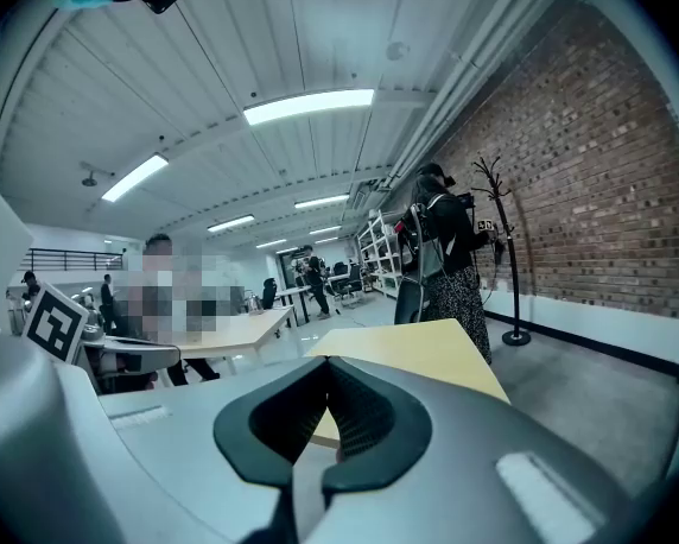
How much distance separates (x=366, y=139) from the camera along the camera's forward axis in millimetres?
2443

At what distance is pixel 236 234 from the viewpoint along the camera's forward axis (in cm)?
461.2

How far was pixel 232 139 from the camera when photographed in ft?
5.599

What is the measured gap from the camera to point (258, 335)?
0.958 m

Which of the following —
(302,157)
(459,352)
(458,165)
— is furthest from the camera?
(302,157)

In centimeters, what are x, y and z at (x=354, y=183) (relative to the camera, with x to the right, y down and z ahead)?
(36.6, -207.9, 396.4)

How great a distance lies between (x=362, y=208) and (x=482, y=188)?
3.431 m

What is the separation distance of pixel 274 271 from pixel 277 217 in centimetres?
152.9

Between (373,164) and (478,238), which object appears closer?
(478,238)

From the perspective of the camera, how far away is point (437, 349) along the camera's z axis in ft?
1.666

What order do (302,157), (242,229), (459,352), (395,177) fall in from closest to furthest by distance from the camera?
(459,352)
(302,157)
(395,177)
(242,229)

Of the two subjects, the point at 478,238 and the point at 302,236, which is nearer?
the point at 478,238

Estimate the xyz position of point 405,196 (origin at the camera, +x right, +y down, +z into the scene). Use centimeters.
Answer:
(140.8, -158.8, 353.9)

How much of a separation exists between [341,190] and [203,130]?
3.240 m

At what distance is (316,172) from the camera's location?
3.156 m

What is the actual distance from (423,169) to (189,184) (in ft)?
10.937

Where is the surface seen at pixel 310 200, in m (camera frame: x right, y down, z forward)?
(-0.607, -1.528, 3.612)

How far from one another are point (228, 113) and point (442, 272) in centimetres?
243.8

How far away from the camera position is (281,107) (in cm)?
118.8

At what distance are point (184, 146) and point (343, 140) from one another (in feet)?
7.143

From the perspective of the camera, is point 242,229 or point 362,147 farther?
point 242,229

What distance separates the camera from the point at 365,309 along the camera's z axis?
386.6 cm

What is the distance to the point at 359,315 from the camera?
139.02 inches
